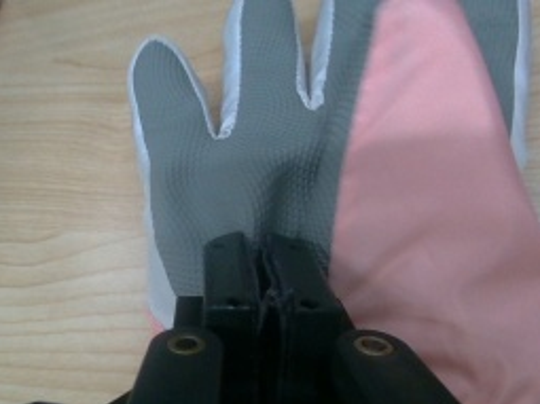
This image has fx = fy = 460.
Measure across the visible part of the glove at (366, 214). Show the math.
Physical size ≈ 8.9 cm
Edge pixels: (147, 214), (532, 214)
Apparent size = 532 − 147 = 385 px
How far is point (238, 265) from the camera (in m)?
0.090
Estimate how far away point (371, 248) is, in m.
0.112
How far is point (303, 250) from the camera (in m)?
0.097
